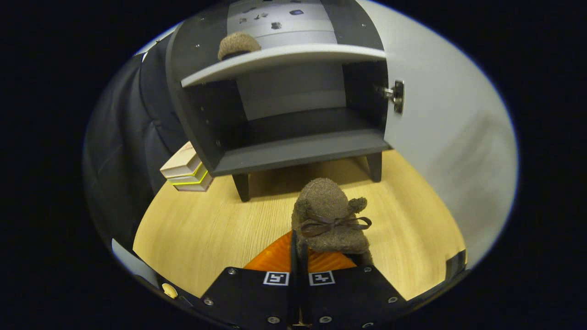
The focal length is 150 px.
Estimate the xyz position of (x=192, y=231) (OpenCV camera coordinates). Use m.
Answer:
(-0.256, 0.169, 0.270)

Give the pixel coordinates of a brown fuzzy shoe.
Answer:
[329, 220]

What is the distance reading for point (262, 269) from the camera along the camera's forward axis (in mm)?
74

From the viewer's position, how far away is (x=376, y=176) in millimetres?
298

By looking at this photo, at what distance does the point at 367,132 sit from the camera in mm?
270

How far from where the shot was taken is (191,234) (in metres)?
0.26

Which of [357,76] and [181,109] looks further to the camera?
[357,76]

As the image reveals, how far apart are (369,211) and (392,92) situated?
0.24 meters

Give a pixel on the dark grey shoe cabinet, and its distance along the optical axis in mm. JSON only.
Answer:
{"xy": [298, 151], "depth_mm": 251}

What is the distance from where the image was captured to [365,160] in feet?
1.23

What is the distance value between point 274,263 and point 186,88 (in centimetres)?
28.7

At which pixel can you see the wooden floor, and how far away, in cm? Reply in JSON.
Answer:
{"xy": [201, 229], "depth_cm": 27.5}

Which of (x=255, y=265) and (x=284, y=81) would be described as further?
(x=284, y=81)

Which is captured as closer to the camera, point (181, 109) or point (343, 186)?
point (181, 109)

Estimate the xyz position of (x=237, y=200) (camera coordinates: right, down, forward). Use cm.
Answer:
(-14.6, 8.1, 33.9)

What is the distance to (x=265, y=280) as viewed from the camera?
0.06 m

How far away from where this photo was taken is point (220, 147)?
0.27m

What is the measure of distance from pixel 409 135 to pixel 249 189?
36.3 cm

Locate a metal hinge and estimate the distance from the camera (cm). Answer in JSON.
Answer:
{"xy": [398, 95], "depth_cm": 15.6}

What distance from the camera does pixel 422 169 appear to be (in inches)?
6.06

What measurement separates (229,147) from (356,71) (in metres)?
0.37
